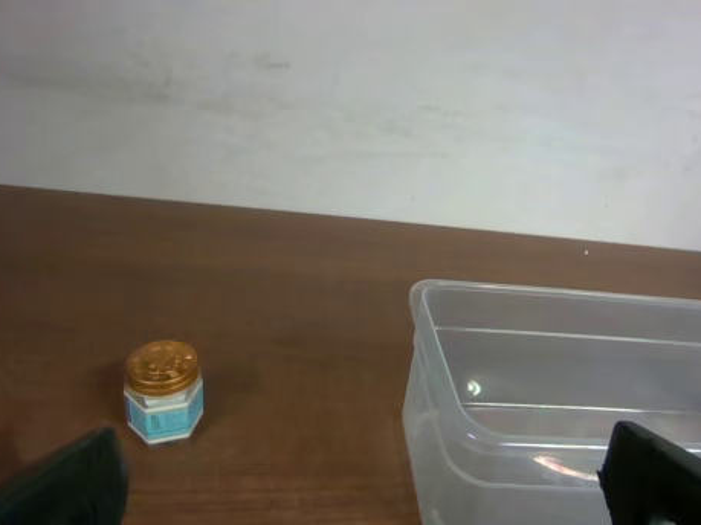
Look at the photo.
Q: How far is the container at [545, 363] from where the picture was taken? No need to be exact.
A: 14 in
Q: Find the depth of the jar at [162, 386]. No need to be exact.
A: 11 in
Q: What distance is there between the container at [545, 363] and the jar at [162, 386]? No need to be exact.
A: 10 in
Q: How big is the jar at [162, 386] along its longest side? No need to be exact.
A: 2 in
